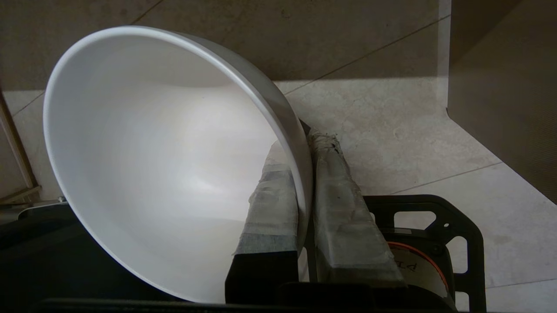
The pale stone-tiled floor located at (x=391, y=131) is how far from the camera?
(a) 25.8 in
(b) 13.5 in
a
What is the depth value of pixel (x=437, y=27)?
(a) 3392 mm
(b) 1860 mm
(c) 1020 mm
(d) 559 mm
d
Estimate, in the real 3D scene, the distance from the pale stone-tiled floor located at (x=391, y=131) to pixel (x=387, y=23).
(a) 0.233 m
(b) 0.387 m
a
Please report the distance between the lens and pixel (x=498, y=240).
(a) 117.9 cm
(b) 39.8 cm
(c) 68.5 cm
c
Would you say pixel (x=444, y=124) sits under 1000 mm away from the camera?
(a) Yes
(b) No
a
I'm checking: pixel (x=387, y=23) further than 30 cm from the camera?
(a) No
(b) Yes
b
